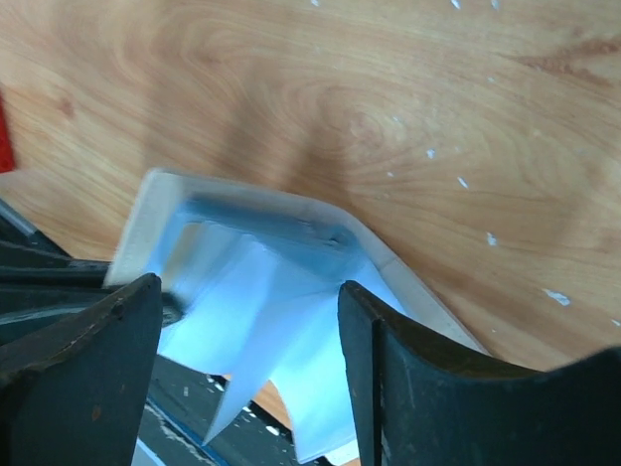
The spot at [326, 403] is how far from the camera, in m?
The camera is 0.197m from the spot at [326, 403].
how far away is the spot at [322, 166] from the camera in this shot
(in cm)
Around 17.2cm.
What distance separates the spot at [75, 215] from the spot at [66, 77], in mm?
Straight line: 94mm.
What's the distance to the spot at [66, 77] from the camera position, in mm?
Depth: 245mm.
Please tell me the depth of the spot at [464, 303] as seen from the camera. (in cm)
The depth is 15.9cm.
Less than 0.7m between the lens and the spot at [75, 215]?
yes
